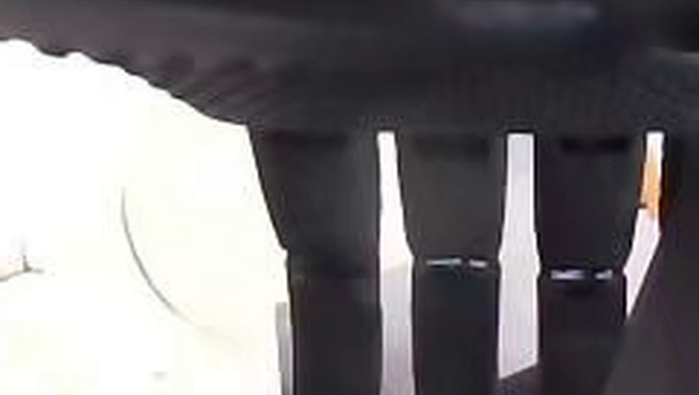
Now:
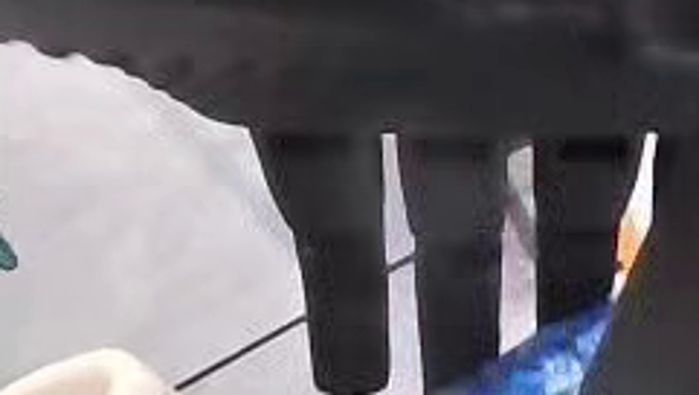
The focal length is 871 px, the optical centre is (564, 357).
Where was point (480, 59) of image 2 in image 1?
on the gripper
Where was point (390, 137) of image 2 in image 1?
on the gripper
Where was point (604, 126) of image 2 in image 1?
on the gripper
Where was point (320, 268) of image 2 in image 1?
on the gripper
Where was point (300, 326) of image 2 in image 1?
moved
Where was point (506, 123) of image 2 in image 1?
on the gripper
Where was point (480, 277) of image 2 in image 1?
on the gripper
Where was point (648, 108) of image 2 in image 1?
on the gripper
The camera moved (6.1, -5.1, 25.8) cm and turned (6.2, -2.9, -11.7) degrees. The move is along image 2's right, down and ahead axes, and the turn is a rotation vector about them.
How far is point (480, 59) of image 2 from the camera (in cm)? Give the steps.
Match in image 1: it moves with the camera, so can't triangulate
Depth by eye ≈ 6.0 cm
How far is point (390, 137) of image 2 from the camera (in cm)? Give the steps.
Match in image 1: it moves with the camera, so can't triangulate
Depth by eye ≈ 5.9 cm
